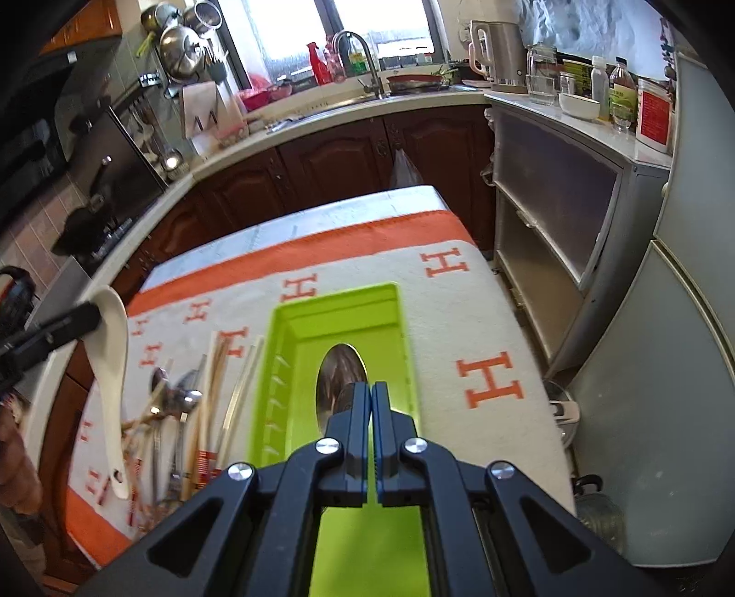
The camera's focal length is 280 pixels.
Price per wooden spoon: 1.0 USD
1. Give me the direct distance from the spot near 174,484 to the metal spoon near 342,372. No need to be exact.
Around 24 centimetres, point to point.
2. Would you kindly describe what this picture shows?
A gripper holds a metal spoon above a lime green tray on a cloth-covered table in a kitchen, with a pile of chopsticks and spoons alongside.
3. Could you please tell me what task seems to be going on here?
Utensils seem to be getting sorted, with a metal spoon held by the gripper over a tray.
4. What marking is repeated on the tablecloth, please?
Orange letter H shapes
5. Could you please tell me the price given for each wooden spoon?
The price given for each wooden spoon is 1.0 USD.
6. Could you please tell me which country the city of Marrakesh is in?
Marrakesh is in Morocco.
